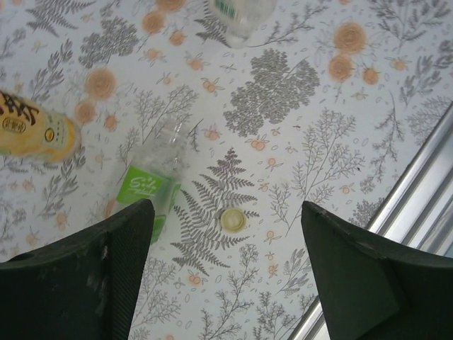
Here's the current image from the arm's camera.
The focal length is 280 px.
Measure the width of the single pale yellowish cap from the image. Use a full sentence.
Width-wise, the single pale yellowish cap comes in at 3.1 centimetres.

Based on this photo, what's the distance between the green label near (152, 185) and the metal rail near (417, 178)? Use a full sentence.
Between the green label and the metal rail, the distance is 31.6 centimetres.

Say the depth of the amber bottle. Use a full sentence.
The estimated depth of the amber bottle from the camera is 26.8 centimetres.

